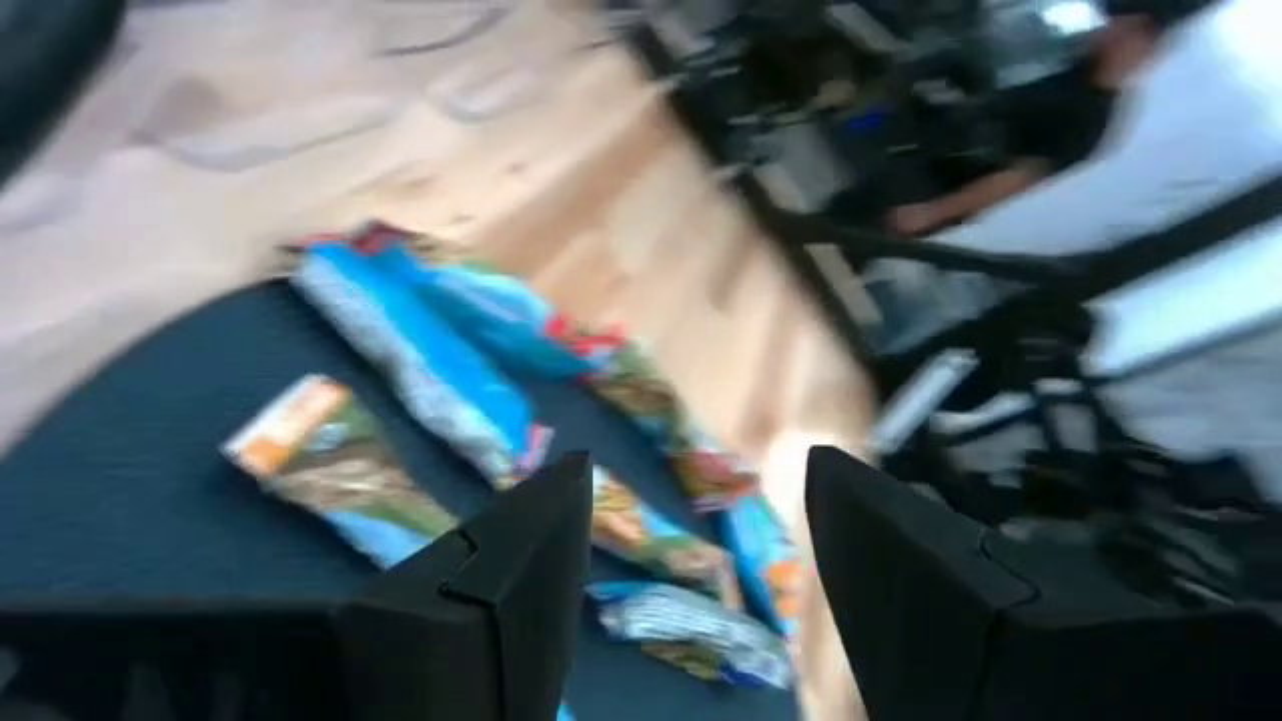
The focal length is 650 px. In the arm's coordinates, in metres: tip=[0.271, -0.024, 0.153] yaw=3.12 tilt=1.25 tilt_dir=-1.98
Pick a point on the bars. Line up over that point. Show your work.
Bars: pixel (696, 623)
Spot straight below the gripper: (259, 673)
Error right in the picture ≈ 0.172 m
Error up in the picture ≈ 0.054 m
Picture right, in the arm's axes = (cos(yaw), sin(yaw)) = (cos(3.12), sin(3.12)) = (-1.000, 0.022)
Picture up, in the arm's axes = (-sin(yaw), cos(yaw)) = (-0.022, -1.000)
Move = error right × picture right + error up × picture up = 0.172 × (-1.000, 0.022) + 0.054 × (-0.022, -1.000) = (-0.173, -0.050) m
Target = tip + move = (0.271, -0.024) + (-0.173, -0.050) = (0.098, -0.074) m
Length of the move = √((-0.173)² + (-0.050)²) = 0.180 m
Lined up to begin with (within 0.02 m)? 0.180 ≥ 0.02, so no
